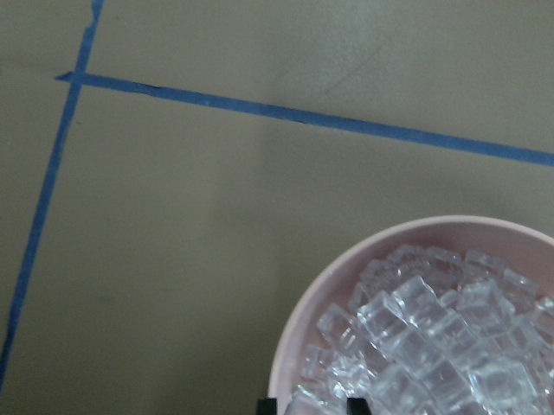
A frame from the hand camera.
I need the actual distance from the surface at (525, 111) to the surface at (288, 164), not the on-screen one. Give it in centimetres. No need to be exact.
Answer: 19
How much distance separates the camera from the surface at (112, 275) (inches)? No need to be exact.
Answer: 12
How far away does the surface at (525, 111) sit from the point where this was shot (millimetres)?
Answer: 312
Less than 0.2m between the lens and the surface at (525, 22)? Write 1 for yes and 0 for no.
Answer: 0
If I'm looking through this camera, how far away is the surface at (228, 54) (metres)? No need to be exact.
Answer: 0.33
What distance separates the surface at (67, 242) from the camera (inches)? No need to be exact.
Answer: 13
